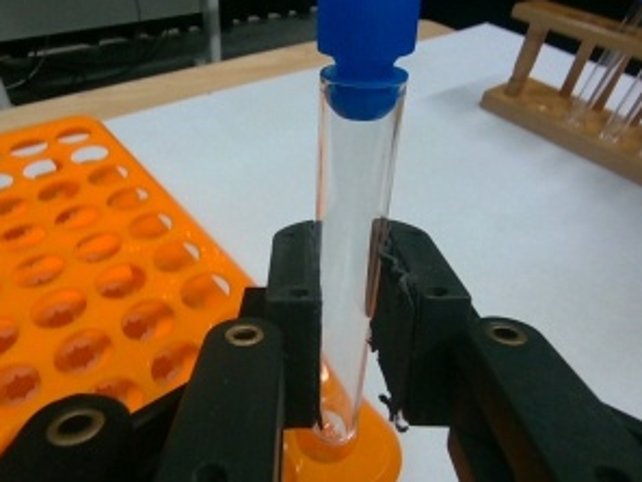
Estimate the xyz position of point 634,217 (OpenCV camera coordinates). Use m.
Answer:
(0.208, -0.016, 0.318)

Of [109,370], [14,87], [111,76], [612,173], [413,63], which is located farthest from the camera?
[111,76]

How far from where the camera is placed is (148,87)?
43.3 centimetres

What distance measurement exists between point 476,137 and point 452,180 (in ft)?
0.24

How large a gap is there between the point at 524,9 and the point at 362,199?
14.47 inches

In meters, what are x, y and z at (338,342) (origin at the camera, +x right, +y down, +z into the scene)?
(0.003, 0.019, 0.089)

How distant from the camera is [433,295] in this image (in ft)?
0.25

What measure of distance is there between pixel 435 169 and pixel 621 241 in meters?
0.12

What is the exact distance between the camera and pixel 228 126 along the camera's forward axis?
35.5cm

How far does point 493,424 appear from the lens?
6.2 cm

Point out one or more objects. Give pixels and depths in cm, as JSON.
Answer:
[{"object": "blue-capped tube", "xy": [359, 236], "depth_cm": 7.6}, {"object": "orange rack", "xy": [7, 301], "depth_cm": 15.7}]

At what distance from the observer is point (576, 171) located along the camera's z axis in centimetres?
35.5

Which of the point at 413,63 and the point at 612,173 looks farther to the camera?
the point at 413,63

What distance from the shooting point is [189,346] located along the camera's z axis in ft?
0.50

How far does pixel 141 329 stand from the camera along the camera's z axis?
15.8cm

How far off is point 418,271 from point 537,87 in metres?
0.41

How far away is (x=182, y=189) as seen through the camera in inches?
11.48

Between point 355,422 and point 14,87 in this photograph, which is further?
point 14,87
